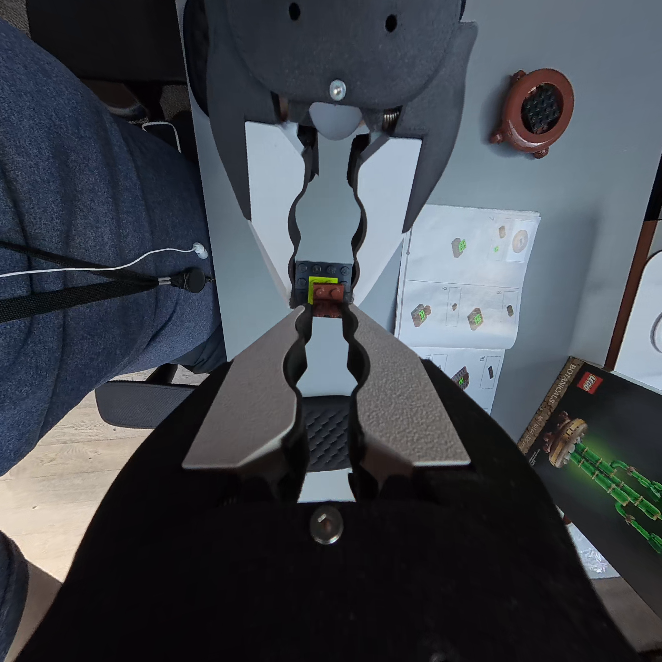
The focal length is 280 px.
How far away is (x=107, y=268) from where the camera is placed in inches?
10.16

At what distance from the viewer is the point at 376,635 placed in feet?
0.127

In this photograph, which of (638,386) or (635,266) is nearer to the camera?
(638,386)

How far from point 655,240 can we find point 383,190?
501 millimetres

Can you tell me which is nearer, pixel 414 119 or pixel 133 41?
pixel 414 119

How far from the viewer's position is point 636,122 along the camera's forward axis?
0.341 m

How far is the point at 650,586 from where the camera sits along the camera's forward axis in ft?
0.898

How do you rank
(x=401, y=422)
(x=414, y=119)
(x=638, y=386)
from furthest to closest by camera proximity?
(x=638, y=386) > (x=414, y=119) > (x=401, y=422)

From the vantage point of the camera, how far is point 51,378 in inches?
9.10

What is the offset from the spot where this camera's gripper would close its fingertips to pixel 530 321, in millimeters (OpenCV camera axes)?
(295, 0, 256)

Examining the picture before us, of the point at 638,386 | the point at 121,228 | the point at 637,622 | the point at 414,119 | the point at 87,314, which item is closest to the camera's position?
the point at 414,119

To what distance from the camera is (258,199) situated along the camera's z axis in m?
0.129

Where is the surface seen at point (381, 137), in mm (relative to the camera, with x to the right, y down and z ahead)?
(21, -81, 116)

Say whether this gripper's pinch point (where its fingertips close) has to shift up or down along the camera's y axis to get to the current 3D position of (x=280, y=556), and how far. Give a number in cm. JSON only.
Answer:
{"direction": "down", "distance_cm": 5.1}

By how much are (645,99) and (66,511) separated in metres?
2.250

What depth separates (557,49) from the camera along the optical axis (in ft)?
1.038

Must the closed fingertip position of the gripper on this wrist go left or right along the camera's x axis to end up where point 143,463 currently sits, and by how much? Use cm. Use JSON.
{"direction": "left", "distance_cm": 4.2}

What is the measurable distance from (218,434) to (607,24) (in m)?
0.557

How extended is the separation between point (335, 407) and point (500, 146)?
40.2 centimetres

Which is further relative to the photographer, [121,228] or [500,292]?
[500,292]

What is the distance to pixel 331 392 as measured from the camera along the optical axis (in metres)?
0.427

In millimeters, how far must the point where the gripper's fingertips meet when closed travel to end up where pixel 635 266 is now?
512

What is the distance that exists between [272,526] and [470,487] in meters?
0.041

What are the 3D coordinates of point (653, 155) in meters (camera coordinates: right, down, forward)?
(0.409, -0.223, 0.353)

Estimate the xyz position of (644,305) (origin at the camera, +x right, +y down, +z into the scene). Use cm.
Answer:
(45.9, -3.8, 40.6)

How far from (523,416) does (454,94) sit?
49.9 cm

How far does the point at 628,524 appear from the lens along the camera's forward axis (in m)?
0.302
